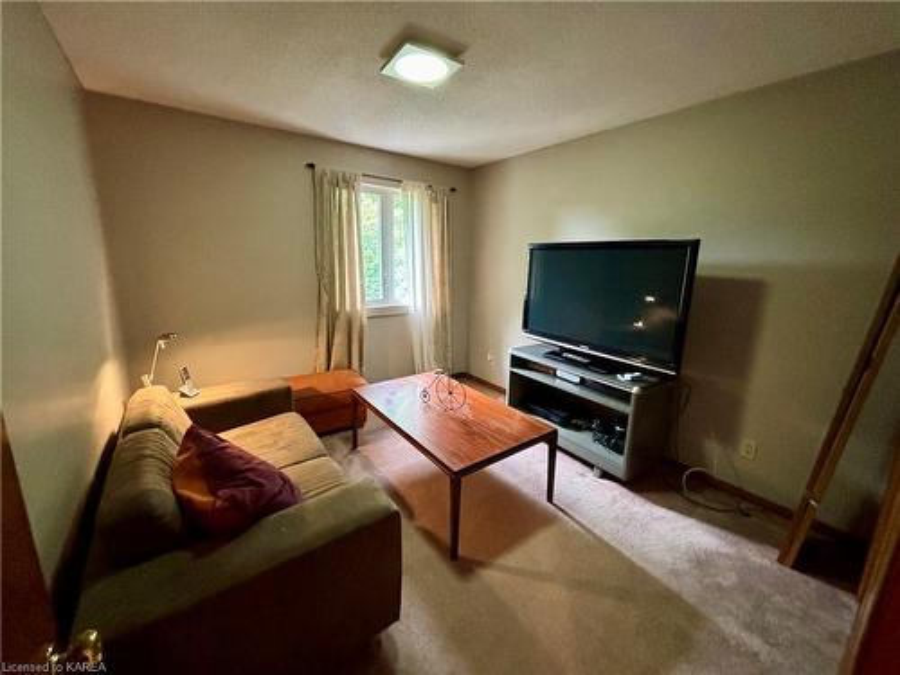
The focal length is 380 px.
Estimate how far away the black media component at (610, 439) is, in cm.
243.8
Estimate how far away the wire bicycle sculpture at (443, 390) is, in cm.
252.9
